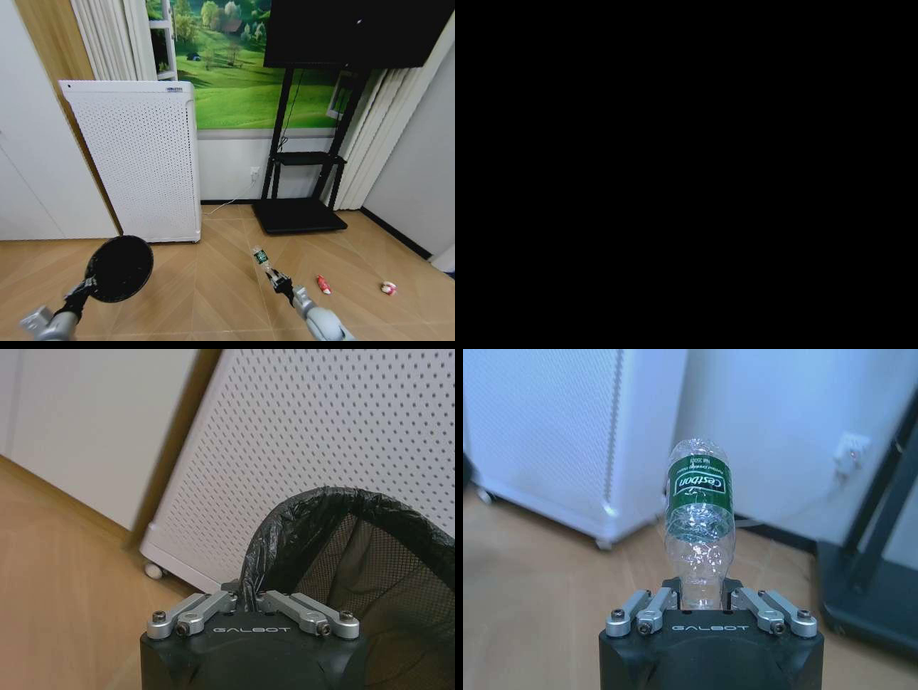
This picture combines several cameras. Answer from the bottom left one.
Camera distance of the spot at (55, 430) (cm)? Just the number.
75.4

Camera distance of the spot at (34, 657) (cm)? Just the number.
49.1

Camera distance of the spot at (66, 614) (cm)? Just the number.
58.7

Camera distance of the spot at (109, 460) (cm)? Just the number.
71.8

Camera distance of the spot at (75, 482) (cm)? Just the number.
78.1

